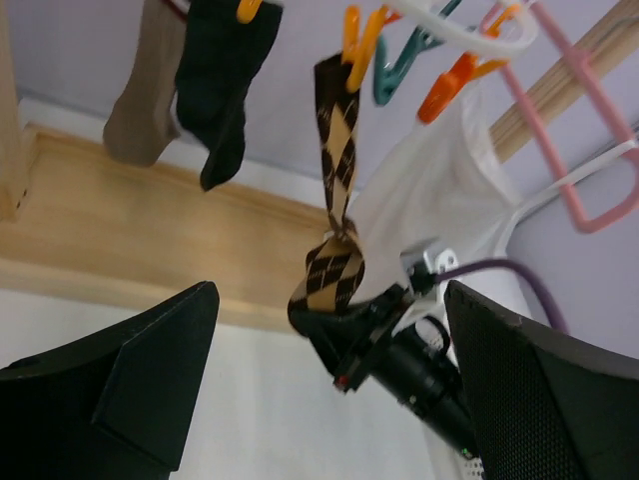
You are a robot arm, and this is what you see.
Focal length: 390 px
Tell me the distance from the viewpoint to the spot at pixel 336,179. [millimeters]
338 mm.
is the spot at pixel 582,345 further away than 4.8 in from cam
Nope.
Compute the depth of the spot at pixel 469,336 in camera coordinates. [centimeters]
12.1 cm.
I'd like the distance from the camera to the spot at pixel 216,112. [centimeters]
34.7 cm.
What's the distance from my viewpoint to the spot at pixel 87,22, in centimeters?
58.0 cm.
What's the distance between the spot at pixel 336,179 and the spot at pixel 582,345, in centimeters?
26.8 cm.
